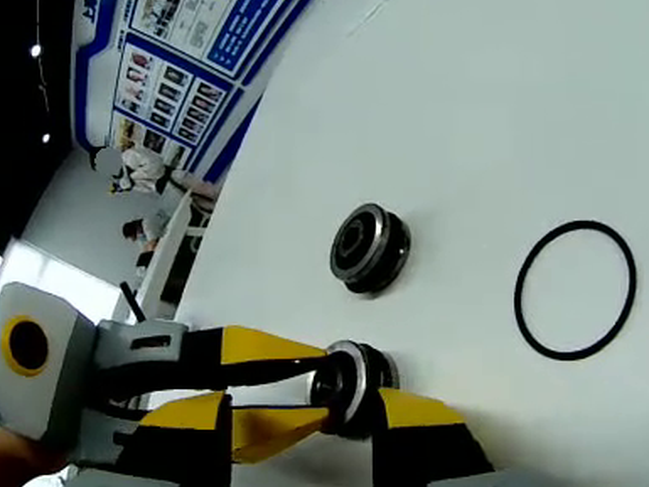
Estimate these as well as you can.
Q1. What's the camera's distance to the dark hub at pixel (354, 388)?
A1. 0.13 metres.

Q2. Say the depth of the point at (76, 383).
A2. 0.14 metres.

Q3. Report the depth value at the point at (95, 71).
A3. 2.63 metres.

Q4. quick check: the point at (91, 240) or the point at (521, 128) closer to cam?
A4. The point at (521, 128).

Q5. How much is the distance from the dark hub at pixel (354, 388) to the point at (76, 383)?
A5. 0.13 metres.

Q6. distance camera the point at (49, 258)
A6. 3.30 metres.

